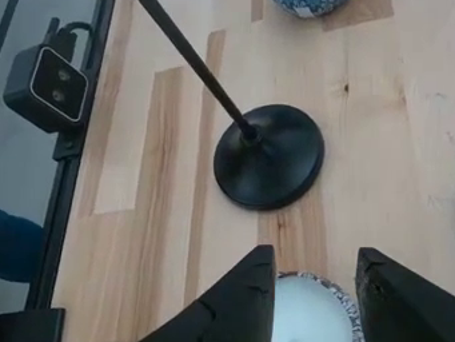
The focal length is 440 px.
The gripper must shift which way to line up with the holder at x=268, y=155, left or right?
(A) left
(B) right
A
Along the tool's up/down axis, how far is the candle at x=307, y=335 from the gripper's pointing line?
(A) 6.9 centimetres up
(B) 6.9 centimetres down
B
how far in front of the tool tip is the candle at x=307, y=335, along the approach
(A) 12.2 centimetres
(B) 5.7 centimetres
B
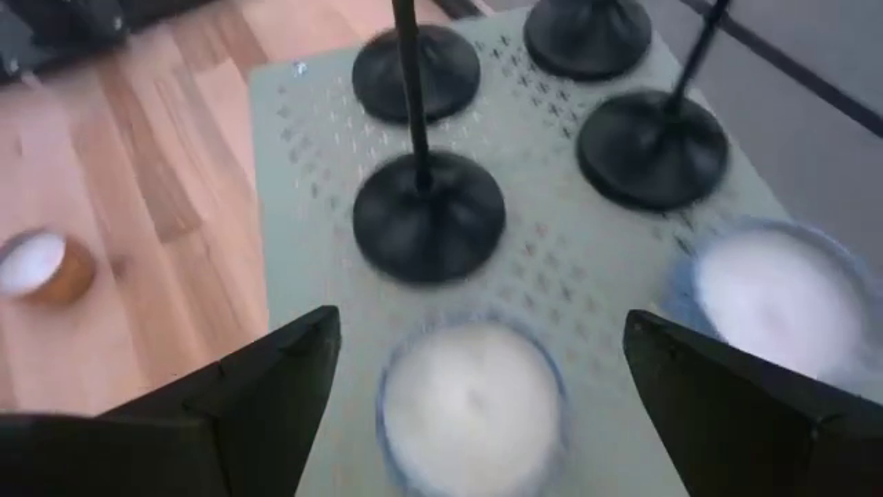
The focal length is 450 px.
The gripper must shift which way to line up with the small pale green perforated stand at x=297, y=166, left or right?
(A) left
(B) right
A
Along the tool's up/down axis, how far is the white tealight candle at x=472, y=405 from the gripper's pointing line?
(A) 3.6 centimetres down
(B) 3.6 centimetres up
A
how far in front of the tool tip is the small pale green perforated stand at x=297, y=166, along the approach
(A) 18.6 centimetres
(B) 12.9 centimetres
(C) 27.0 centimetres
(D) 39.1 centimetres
B
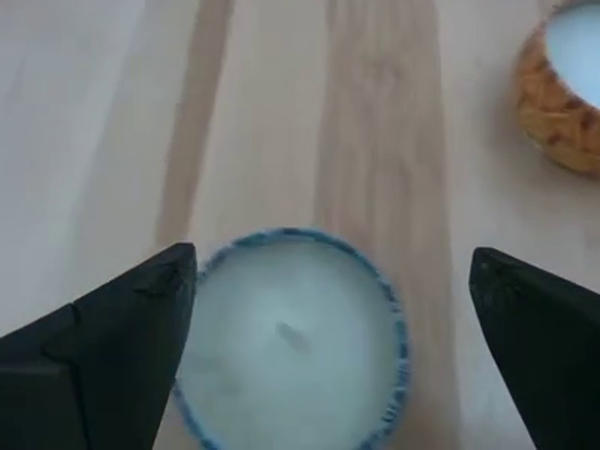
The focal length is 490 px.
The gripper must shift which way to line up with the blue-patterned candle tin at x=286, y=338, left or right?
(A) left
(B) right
A
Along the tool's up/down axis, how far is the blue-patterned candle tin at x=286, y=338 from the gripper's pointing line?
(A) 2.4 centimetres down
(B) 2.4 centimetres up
A
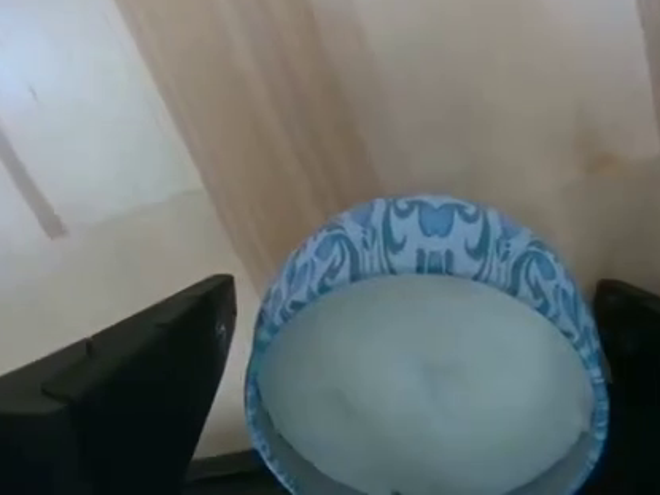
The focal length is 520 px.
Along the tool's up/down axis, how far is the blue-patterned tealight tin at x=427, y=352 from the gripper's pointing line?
0.2 centimetres down
